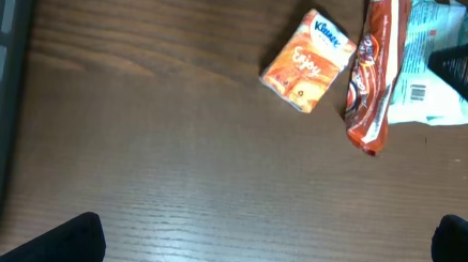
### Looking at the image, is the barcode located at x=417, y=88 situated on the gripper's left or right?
My answer: right.

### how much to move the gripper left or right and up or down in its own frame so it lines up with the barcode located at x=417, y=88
The gripper should go 129 millimeters to the right and 40 millimeters down.

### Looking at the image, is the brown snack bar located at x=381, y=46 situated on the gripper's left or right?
My answer: right.

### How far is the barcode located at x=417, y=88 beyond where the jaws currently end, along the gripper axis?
Something like 205 millimeters.

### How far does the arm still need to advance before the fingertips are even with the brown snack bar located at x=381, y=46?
221 millimeters.

